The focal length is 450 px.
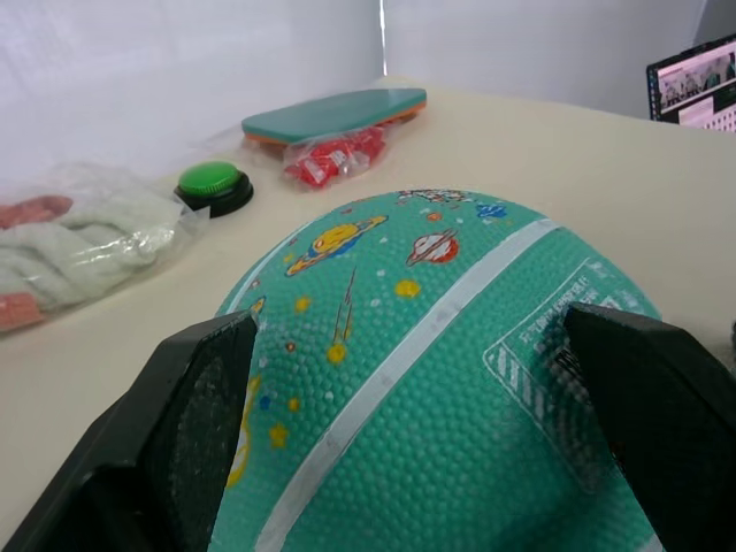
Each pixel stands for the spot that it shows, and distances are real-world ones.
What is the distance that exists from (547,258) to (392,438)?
0.058 m

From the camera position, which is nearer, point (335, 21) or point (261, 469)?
point (261, 469)

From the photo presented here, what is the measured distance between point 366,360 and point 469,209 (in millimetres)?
56

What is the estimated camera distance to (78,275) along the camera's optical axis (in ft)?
1.131

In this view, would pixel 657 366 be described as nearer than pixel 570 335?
Yes

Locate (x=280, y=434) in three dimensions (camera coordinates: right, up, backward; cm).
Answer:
(-1.9, -3.4, -9.5)

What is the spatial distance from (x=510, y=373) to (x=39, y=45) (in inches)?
24.05

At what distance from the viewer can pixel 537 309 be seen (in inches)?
3.94

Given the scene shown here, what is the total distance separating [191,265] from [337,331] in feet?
1.127

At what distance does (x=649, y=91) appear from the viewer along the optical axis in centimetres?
81.3

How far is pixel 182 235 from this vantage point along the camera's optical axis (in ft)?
1.296

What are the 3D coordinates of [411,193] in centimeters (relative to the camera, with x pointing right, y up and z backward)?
(1.3, 2.6, -14.3)

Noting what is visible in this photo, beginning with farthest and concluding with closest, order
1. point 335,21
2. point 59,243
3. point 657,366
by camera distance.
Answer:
point 335,21 > point 59,243 > point 657,366

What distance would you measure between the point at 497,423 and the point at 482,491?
12mm

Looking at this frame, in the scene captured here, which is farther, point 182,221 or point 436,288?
point 182,221

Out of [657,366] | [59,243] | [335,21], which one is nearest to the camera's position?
[657,366]

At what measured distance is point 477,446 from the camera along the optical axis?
0.084 m

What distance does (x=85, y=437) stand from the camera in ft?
0.204

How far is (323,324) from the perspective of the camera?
0.340 ft

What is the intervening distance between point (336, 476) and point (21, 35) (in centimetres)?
59.9

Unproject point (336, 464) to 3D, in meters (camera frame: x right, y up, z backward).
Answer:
(-0.006, -0.037, -0.088)

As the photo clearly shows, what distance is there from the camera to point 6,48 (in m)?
0.463

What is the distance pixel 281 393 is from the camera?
0.099 meters
